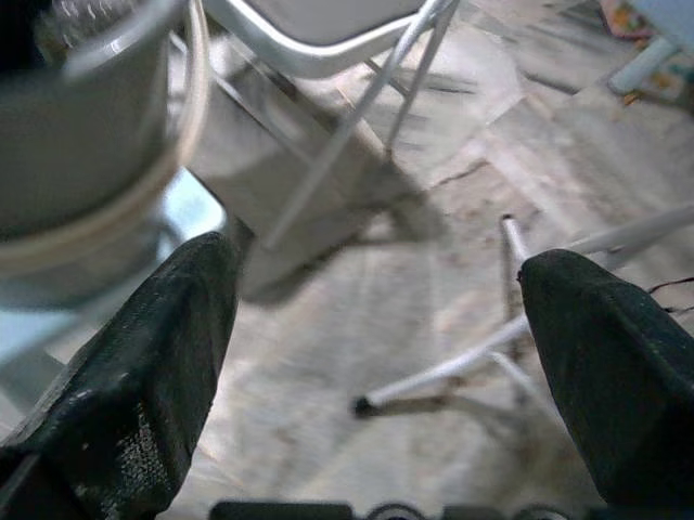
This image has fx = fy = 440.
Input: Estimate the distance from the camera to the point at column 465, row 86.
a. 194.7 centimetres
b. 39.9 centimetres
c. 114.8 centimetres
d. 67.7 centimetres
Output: c
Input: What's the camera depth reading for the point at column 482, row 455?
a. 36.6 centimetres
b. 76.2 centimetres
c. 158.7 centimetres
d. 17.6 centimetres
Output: b
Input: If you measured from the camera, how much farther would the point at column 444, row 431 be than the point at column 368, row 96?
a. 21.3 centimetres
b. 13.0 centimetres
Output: b
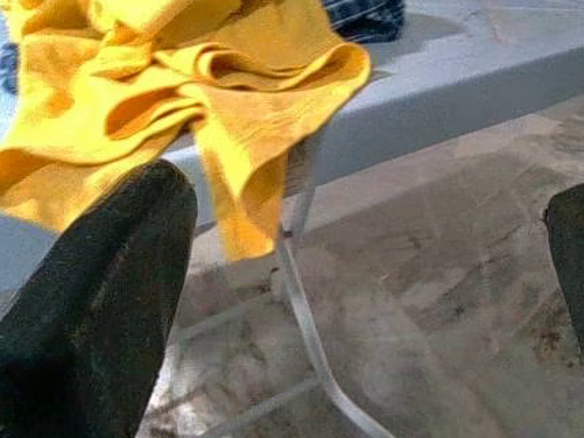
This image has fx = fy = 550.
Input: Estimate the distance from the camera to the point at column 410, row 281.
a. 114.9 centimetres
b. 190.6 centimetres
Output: a
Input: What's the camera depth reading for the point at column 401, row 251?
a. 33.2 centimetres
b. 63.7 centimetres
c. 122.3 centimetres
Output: c
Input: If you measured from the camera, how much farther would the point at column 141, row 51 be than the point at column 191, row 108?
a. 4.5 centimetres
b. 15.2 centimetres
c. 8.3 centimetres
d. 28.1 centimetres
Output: a
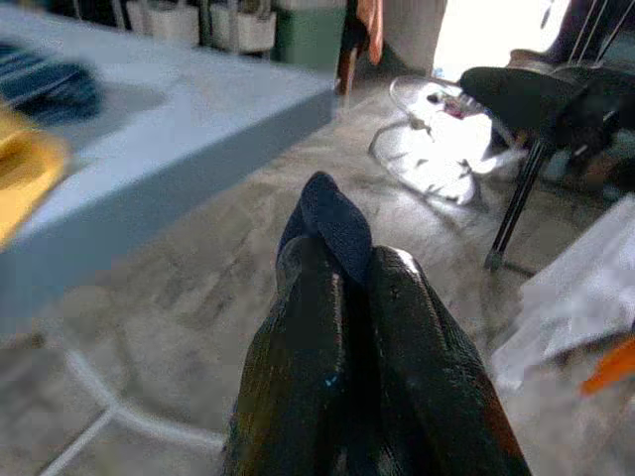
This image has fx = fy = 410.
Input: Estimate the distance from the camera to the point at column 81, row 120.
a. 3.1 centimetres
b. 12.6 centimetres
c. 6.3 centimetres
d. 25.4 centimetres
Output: d
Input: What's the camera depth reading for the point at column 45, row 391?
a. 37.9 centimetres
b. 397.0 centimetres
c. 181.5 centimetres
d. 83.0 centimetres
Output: d
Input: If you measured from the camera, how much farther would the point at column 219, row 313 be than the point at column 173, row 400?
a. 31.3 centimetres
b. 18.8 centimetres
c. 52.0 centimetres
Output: b
